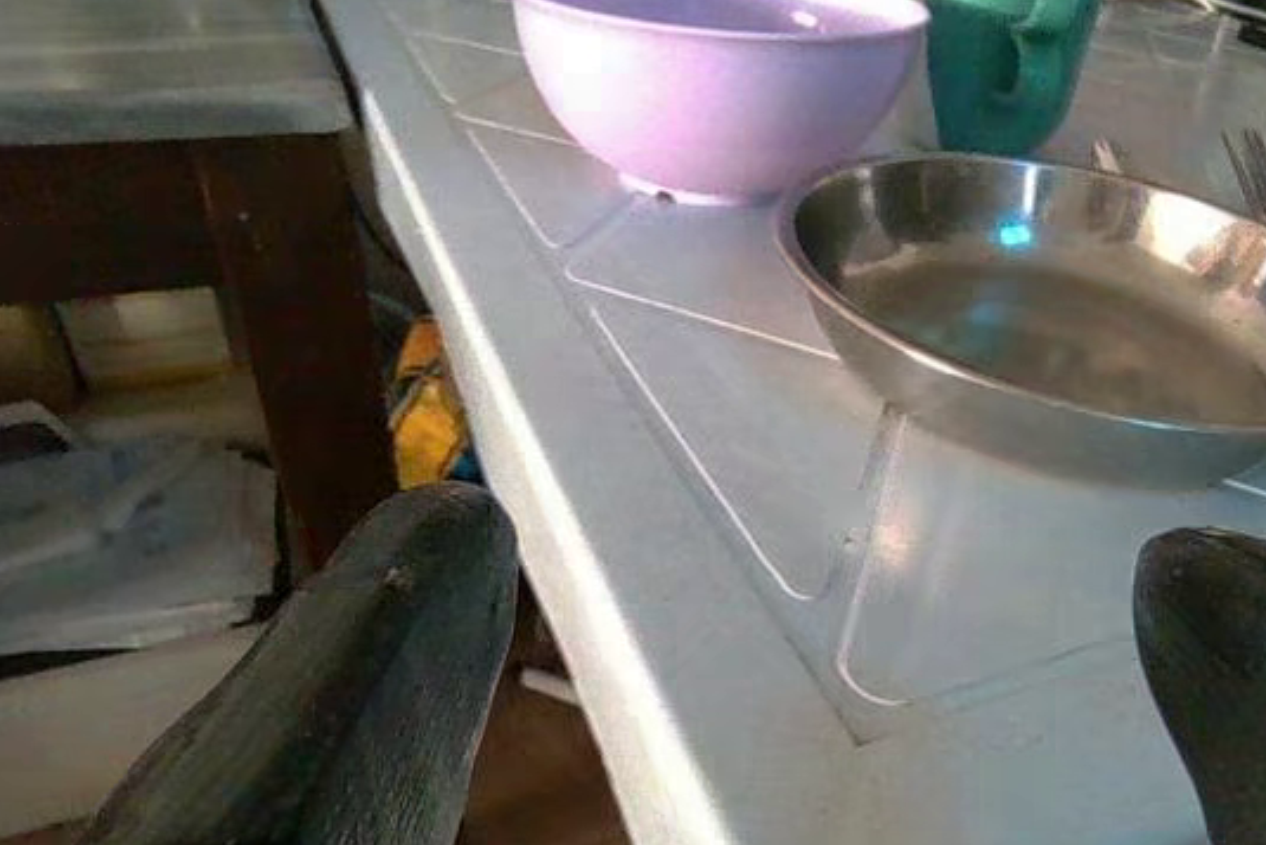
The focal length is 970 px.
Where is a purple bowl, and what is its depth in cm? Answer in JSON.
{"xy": [718, 81], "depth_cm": 27.7}
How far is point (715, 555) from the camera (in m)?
0.19
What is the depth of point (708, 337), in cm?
25.7
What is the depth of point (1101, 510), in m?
0.21
